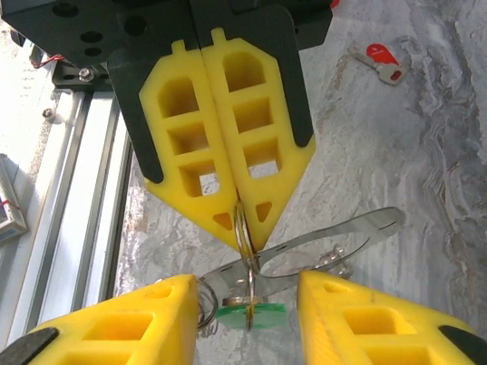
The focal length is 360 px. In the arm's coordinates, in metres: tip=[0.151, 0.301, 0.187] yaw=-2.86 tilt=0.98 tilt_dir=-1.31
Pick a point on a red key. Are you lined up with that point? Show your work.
Red key: at (386, 59)
Spot straight below the gripper: (240, 336)
Error right in the picture ~ 0.150 m
Error up in the picture ~ 0.249 m
Picture right, in the arm's axes = (cos(yaw), sin(yaw)) = (cos(-2.86), sin(-2.86)) = (-0.961, -0.278)
Picture up, in the arm's axes = (-sin(yaw), cos(yaw)) = (0.278, -0.961)
Move = error right * picture right + error up * picture up = 0.150 * (-0.961, -0.278) + 0.249 * (0.278, -0.961) = (-0.075, -0.281) m
Goal = tip + move = (0.151, 0.301) + (-0.075, -0.281) = (0.076, 0.020) m
Distance to move = sqrt((-0.075)**2 + (-0.281)**2) = 0.291 m
Lined up (within 0.02 m)? 0.291 >= 0.02, so no
